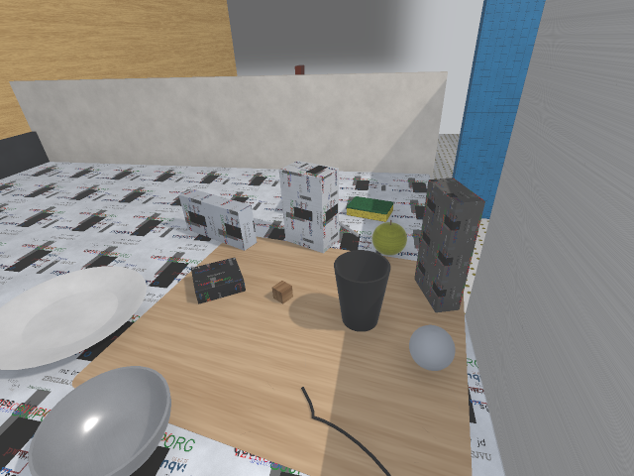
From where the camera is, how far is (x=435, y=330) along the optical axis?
42.2cm

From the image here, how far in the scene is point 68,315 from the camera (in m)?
0.548

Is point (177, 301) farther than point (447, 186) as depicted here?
Yes

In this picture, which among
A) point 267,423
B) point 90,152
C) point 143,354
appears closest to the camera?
point 267,423

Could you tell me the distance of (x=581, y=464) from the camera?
0.556 metres

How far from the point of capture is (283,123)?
1.069 metres

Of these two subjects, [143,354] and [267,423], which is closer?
[267,423]

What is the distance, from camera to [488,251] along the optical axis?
3.611 feet

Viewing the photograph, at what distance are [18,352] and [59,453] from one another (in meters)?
0.218

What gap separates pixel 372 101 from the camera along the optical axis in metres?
0.984

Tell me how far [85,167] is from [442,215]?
4.347ft

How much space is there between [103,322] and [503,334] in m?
0.953

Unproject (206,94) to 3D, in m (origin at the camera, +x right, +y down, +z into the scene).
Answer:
(-0.354, -0.459, 1.071)

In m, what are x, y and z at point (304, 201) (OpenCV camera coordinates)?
(-0.024, -0.071, 0.652)

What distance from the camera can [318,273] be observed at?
0.630m

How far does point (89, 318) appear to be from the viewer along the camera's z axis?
54.0 cm

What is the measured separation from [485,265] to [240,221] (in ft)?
2.820

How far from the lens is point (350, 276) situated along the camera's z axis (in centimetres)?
51.8

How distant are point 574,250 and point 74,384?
834 mm

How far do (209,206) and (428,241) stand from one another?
446 millimetres

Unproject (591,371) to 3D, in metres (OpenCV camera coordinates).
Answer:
(0.449, 0.218, 0.545)

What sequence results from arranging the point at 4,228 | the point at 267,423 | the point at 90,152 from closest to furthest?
the point at 267,423 < the point at 4,228 < the point at 90,152
